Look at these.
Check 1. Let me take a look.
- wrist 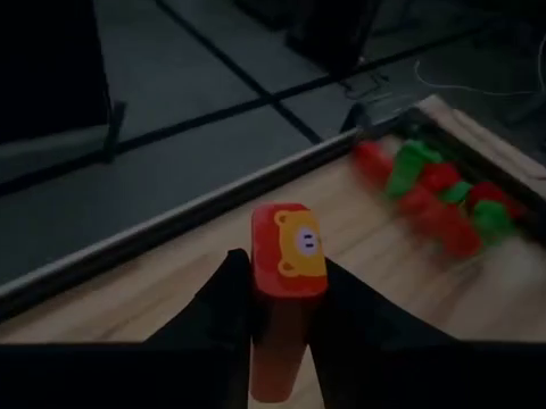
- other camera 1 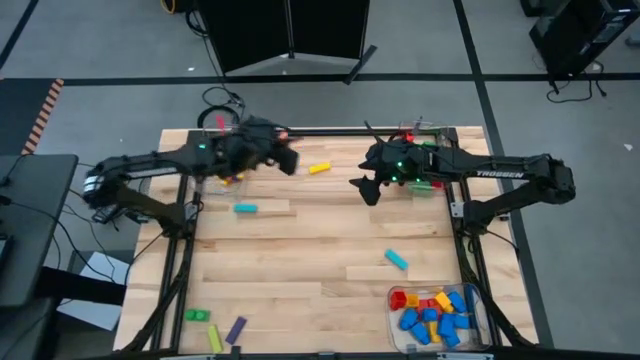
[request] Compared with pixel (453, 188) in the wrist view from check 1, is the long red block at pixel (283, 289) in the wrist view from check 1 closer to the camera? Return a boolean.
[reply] true
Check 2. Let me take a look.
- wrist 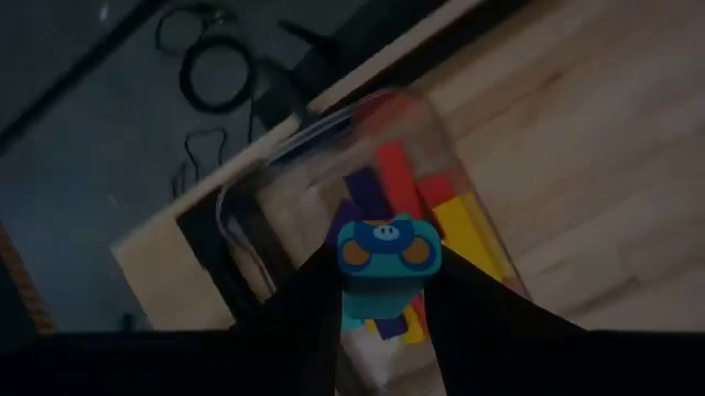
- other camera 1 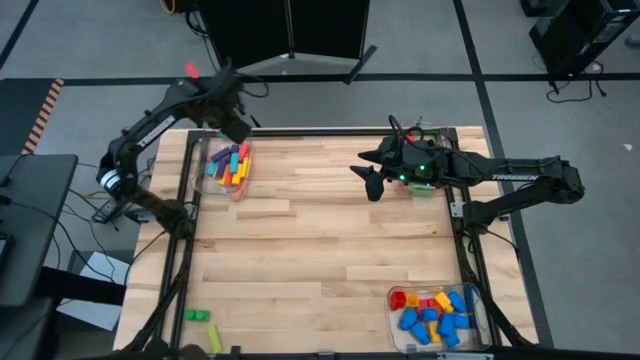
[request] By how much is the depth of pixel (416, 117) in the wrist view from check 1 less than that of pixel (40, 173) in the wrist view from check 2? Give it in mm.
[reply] 861 millimetres
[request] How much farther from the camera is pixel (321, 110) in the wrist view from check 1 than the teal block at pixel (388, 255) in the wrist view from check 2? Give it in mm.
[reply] 2077 millimetres
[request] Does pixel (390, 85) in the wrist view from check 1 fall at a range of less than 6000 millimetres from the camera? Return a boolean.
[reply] true
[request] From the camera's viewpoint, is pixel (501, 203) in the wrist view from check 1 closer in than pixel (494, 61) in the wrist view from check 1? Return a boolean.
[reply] true
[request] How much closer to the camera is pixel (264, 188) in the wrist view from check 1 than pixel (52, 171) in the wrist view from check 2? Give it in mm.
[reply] 1013 millimetres
